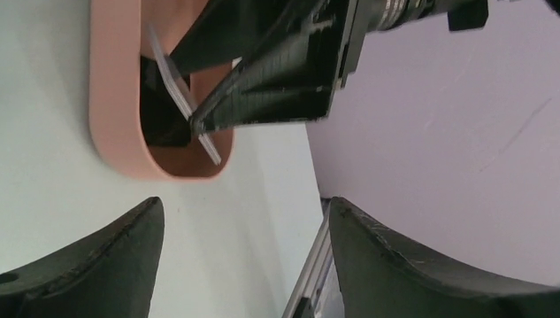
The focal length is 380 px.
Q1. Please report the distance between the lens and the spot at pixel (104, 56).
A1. Roughly 19.9 cm from the viewpoint.

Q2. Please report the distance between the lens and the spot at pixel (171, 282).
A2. Roughly 27.4 cm from the viewpoint.

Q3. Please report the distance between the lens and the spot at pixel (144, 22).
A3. Roughly 25.0 cm from the viewpoint.

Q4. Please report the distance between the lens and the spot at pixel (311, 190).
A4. Roughly 57.7 cm from the viewpoint.

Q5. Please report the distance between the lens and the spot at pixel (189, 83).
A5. Roughly 29.0 cm from the viewpoint.

